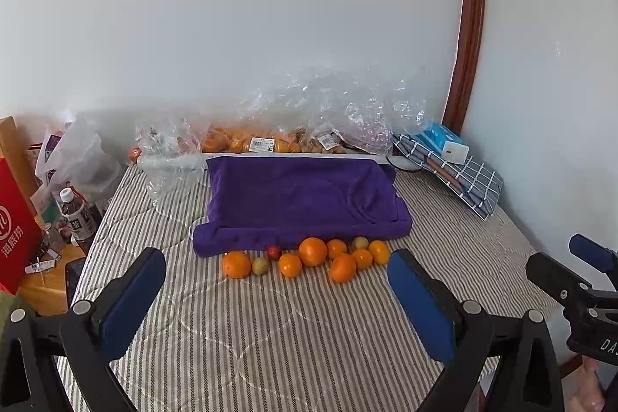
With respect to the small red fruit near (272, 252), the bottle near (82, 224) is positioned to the left in the frame.
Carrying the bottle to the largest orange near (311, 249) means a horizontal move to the right in the frame.
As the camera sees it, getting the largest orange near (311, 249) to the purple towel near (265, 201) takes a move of 7 cm left, 6 cm up and 12 cm forward.
